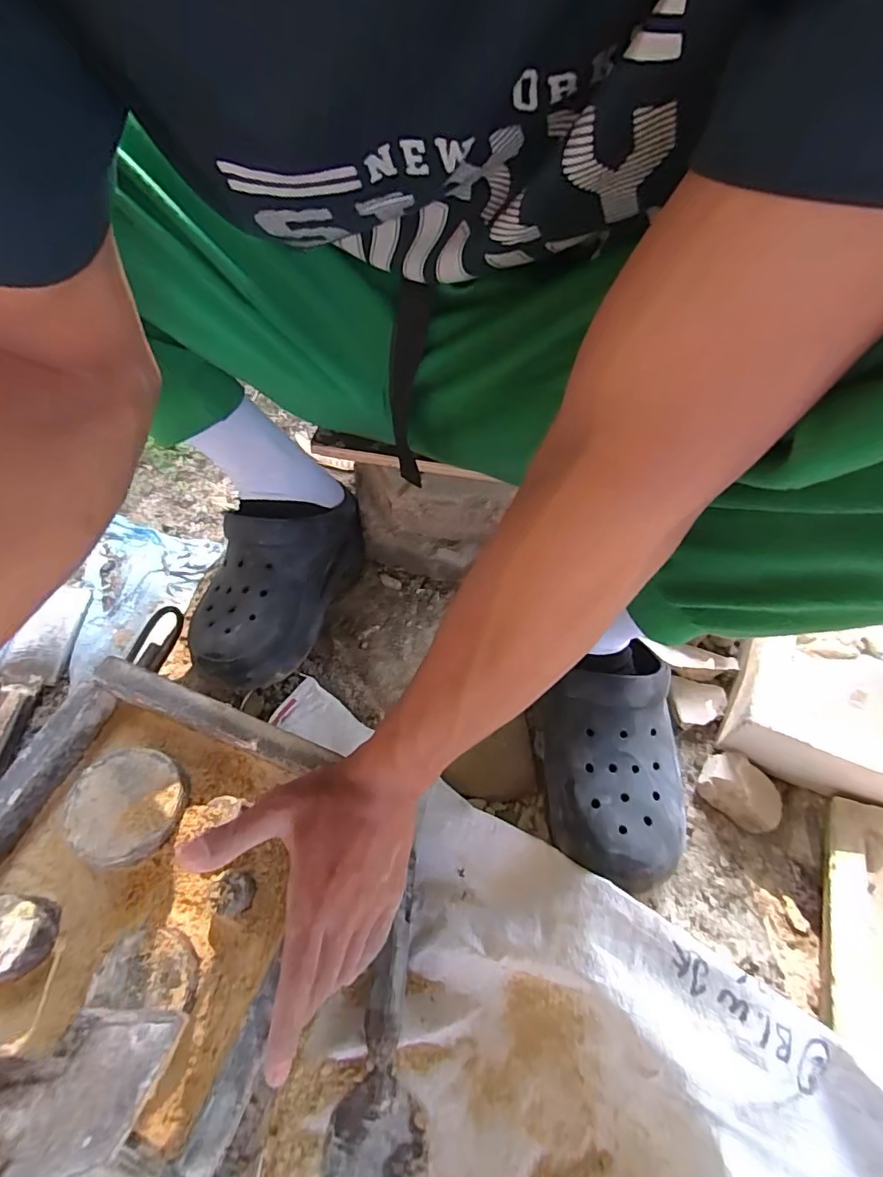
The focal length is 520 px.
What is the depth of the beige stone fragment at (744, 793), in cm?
46.9
